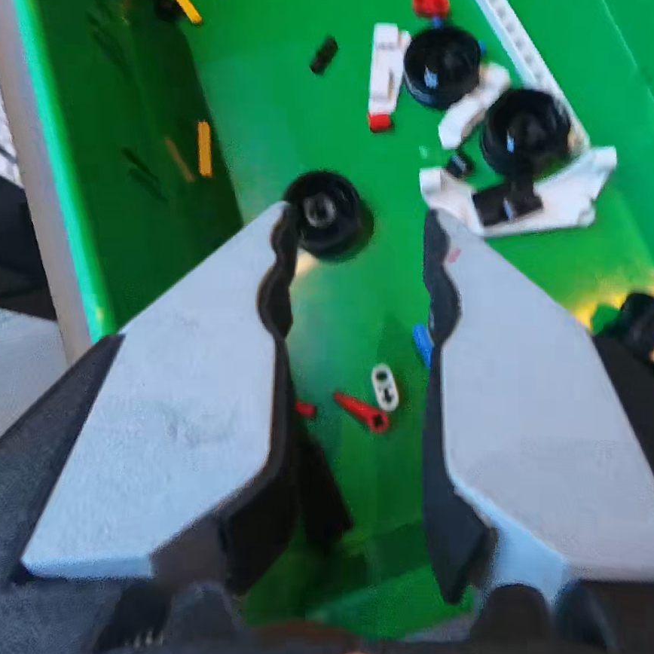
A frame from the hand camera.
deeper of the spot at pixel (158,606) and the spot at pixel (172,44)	the spot at pixel (172,44)
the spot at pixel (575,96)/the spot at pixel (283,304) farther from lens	the spot at pixel (575,96)
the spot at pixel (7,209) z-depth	39.2 cm
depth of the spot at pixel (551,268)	22.6 cm
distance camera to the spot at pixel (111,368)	9.1 cm
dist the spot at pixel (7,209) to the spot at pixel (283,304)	34.9 cm
